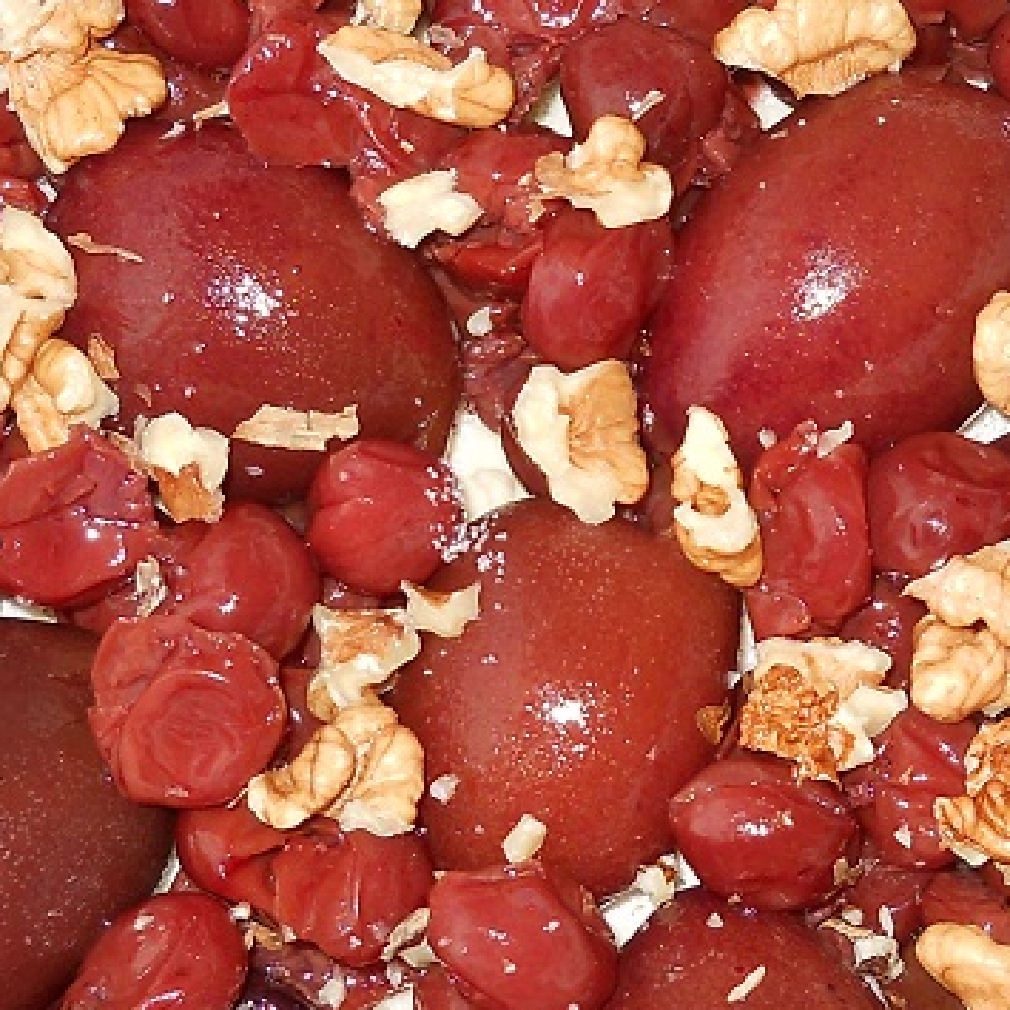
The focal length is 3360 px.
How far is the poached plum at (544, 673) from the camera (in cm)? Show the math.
Endpoints: (564, 510), (564, 879)
Actual size ~ 3.9 cm
Size in the image = 879 - 510 = 369 px
Distance = focal length * actual size / size in the image = 3360 * 3.9 / 369 = 35.5 cm
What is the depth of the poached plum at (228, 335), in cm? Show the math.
Endpoints: (65, 330), (454, 330)
Actual size ~ 4.2 cm
Size in the image = 454 - 65 = 389 px
Distance = focal length * actual size / size in the image = 3360 * 4.2 / 389 = 36.3 cm
